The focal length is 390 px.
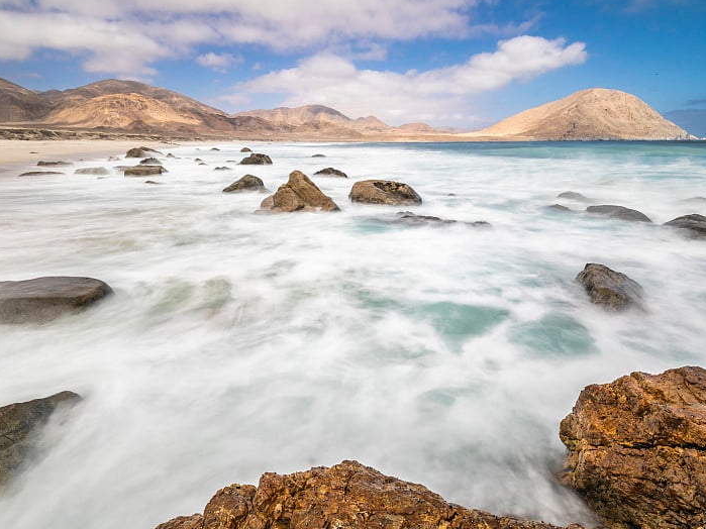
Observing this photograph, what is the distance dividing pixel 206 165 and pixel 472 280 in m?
19.0

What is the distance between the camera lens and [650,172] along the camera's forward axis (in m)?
18.9

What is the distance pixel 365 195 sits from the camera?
10.4 meters

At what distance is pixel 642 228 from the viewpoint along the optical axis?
25.9 feet

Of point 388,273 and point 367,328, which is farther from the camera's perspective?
point 388,273

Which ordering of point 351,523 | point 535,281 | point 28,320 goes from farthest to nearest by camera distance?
point 535,281 > point 28,320 > point 351,523

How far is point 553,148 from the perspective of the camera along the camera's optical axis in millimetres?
44495

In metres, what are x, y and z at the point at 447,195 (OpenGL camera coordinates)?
(3.15, 2.29, -12.84)

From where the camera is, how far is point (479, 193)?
1353 cm

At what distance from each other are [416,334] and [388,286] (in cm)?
135

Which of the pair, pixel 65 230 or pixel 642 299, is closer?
pixel 642 299

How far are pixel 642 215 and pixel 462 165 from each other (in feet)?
55.1

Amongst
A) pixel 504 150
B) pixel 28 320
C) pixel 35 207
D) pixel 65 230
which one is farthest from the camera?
pixel 504 150

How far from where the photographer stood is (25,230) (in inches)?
278

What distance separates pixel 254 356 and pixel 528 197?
11.5 meters

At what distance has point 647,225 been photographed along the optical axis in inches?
318

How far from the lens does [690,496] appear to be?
157 centimetres

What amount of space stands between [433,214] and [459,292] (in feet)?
16.1

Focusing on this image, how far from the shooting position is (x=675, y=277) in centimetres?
533

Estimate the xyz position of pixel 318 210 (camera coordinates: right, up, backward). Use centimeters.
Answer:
(-84, 131, -939)

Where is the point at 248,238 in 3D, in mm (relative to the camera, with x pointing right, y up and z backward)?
(-1967, 485, -7298)

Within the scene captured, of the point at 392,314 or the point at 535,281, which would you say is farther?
the point at 535,281

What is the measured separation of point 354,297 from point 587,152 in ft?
124
